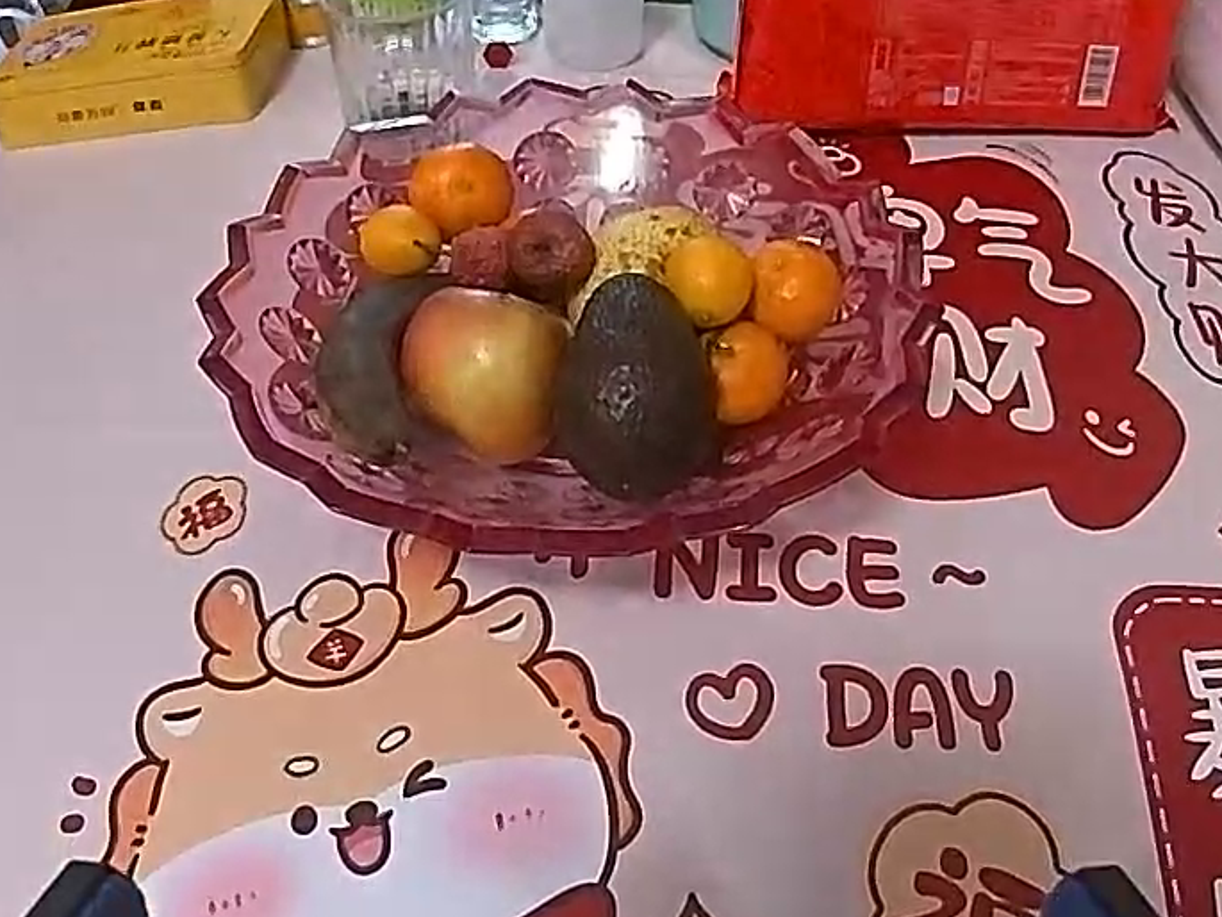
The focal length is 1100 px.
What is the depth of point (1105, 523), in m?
0.411
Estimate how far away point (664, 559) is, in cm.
40.3
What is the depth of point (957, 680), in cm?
37.1
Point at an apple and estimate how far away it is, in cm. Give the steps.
Location: (473, 354)
Edges: (399, 362), (553, 386)
Span in pixels = sqrt((553 - 399)^2 + (386 - 362)^2) = 156 px
True span ≈ 5.7 cm
Distance from the camera = focal length * true span / span in pixels = 1100 * 5.7 / 156 = 40.2 cm
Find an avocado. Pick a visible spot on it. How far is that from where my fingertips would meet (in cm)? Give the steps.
Where the fingertips would meet: pixel (577, 855), depth ≈ 13.1 cm
Avocado: pixel (632, 379), depth ≈ 36.4 cm
Ahead = object depth - fingertip depth = 36.4 - 13.1 = 23.3 cm
Right of the fingertips ≈ 1.8 cm
Down from the fingertips ≈ -9.8 cm
Straight-line distance = sqrt(ahead^2 + right^2 + down^2) = sqrt(23.3^2 + 1.8^2 + (-9.8)^2) = 25.3 cm
